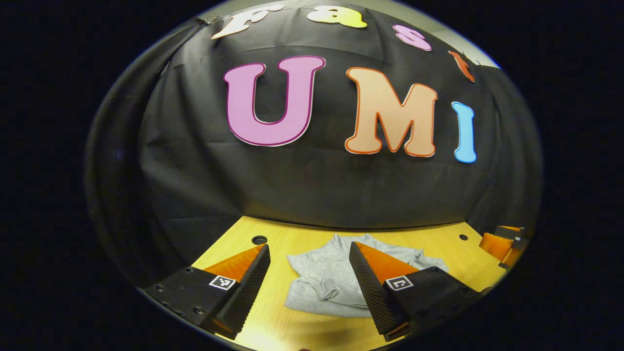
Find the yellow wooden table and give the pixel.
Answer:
[292,324]

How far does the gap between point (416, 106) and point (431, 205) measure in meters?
0.386

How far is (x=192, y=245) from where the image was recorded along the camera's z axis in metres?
0.487

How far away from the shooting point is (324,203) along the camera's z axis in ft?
1.561

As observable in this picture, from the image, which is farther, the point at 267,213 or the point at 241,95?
the point at 267,213

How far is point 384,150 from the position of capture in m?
0.392

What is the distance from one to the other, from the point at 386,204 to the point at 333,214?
0.176 meters

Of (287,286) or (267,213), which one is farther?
(267,213)

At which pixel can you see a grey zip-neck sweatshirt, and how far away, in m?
[329, 282], 0.292 m

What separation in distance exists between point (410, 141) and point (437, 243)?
42.8 centimetres

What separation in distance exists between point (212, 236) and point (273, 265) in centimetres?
36.1

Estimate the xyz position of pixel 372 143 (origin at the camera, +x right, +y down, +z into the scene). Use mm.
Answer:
(163, -111, 387)

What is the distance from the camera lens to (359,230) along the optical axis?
0.516m

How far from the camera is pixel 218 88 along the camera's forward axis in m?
0.358

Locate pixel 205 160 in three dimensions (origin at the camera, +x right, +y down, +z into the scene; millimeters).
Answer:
(-372, -75, 451)

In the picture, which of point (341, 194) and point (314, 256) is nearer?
point (314, 256)

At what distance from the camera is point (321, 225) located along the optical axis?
517 millimetres

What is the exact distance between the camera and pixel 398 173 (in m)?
0.414

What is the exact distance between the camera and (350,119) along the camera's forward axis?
0.371 m
